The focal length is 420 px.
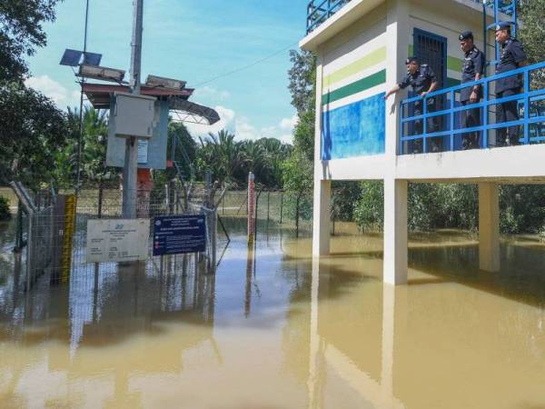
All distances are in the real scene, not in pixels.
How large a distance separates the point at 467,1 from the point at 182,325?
8765 mm

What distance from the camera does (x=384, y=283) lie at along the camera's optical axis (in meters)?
8.90

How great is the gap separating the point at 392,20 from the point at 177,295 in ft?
23.1

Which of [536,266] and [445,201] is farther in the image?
[445,201]

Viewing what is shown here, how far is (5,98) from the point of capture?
11.2 metres

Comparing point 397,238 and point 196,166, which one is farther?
point 196,166

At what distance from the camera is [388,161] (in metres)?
8.81

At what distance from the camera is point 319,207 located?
11.7 m

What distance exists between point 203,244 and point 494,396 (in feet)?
19.6

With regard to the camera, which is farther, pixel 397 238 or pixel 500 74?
pixel 397 238

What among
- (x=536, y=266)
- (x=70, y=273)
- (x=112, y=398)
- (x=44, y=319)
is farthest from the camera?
(x=536, y=266)

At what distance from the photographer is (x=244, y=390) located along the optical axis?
4227 mm

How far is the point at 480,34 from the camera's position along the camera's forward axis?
32.8 feet

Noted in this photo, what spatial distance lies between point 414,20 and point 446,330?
6.35 meters

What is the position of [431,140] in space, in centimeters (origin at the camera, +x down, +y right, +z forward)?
(-135, 337, 884)

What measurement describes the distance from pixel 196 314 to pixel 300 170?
15.2 meters

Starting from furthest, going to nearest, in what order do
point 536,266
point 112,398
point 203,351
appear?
1. point 536,266
2. point 203,351
3. point 112,398

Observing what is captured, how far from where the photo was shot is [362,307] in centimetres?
726

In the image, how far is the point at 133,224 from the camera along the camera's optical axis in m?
7.79

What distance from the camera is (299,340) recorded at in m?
5.67

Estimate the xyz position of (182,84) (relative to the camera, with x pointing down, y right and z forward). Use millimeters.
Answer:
(-3702, -2780, 12867)

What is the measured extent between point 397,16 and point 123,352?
7949mm

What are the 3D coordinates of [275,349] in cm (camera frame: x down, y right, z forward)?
(184, 4, 531)
